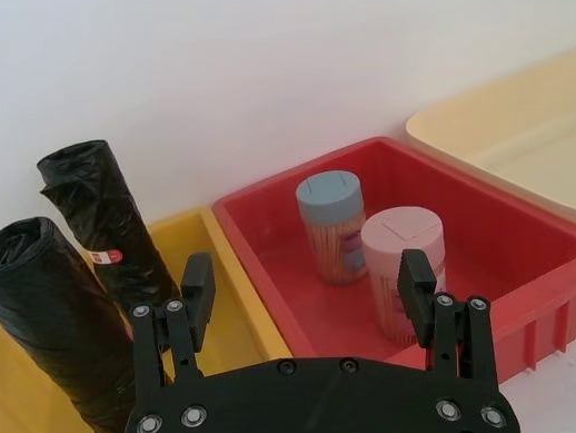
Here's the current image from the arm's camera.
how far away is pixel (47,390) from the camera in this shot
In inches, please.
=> 12.6
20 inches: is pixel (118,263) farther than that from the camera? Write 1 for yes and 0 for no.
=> 0
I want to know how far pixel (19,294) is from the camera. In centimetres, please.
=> 18.3
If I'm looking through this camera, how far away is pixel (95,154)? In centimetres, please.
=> 29.2
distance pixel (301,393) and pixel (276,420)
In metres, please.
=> 0.010
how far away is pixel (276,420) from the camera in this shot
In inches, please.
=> 4.0
